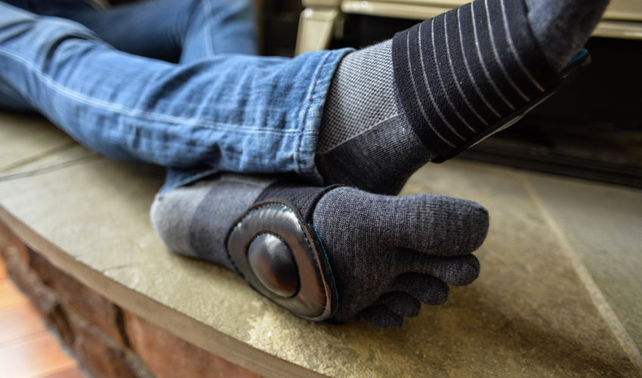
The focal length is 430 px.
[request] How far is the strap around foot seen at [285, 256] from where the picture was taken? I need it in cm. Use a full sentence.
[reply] From the lens, the strap around foot seen at [285, 256] is about 29.8 cm away.
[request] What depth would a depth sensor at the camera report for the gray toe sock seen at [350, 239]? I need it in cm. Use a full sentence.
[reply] By my estimate, the gray toe sock seen at [350, 239] is 28.7 cm from the camera.
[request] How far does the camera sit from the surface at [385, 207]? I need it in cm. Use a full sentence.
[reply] The surface at [385, 207] has a depth from the camera of 28.1 cm.
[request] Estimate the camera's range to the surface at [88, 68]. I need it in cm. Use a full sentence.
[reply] The surface at [88, 68] appears at a camera distance of 40.4 cm.
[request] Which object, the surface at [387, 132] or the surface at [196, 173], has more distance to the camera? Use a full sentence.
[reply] Given the surface at [387, 132] and the surface at [196, 173], the farther one from the lens is the surface at [196, 173].
